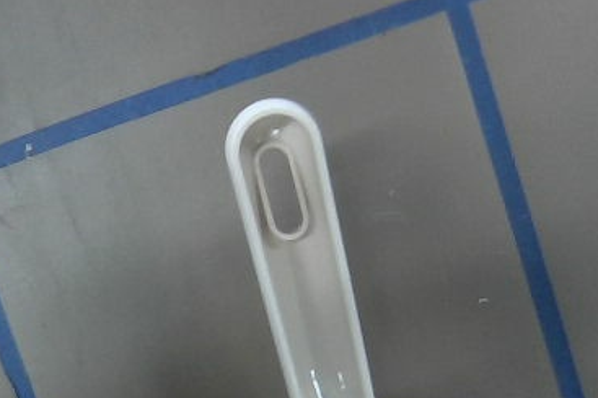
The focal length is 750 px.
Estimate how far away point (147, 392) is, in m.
0.341
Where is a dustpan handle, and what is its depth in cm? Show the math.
Pixel: (274, 144)
Opposite edges: (258, 275), (344, 256)
Size in pixels = √((344 − 258)² + (275 − 256)²) = 88 px
Actual size ≈ 3.9 cm
Distance = focal length × actual size ÷ size in pixels = 750 × 3.9 ÷ 88 = 33.2 cm
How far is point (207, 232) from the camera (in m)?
0.334
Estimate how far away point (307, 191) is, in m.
0.331
